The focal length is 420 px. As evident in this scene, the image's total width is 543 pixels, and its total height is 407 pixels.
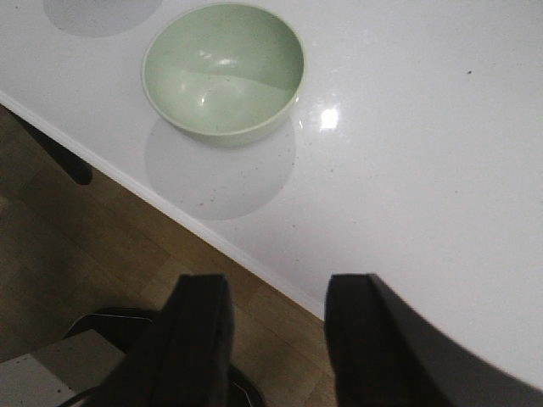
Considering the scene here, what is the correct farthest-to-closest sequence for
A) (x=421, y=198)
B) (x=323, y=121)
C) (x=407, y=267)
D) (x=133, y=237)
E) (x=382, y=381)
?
(x=133, y=237), (x=323, y=121), (x=421, y=198), (x=407, y=267), (x=382, y=381)

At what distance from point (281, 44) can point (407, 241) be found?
196 millimetres

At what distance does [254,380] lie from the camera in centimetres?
100.0

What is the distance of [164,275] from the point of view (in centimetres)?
110.0

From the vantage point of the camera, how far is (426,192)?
0.35 metres

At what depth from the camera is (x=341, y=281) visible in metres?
0.10

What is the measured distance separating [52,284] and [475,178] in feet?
3.54

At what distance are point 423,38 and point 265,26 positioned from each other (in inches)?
6.68

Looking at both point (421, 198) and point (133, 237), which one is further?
point (133, 237)

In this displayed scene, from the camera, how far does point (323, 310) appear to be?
12.63 inches

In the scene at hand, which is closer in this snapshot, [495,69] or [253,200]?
[253,200]

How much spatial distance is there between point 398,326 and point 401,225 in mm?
273

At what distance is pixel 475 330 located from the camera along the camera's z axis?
1.023ft

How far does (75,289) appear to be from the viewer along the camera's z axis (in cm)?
109.2

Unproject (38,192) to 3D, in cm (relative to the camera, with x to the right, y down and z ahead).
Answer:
(-65.6, -0.2, 120.2)

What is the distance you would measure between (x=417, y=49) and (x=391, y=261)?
21.8 centimetres

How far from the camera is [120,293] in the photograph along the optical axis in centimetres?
108.5

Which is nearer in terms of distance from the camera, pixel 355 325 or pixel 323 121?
pixel 355 325

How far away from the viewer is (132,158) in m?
0.38

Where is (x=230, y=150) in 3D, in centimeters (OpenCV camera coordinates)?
(-3.5, -3.9, 37.5)

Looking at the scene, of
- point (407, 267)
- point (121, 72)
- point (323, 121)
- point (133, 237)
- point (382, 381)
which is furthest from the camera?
point (133, 237)

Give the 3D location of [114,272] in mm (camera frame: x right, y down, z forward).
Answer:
(-407, 208, 1106)

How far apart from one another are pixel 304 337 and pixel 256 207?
76.6 centimetres
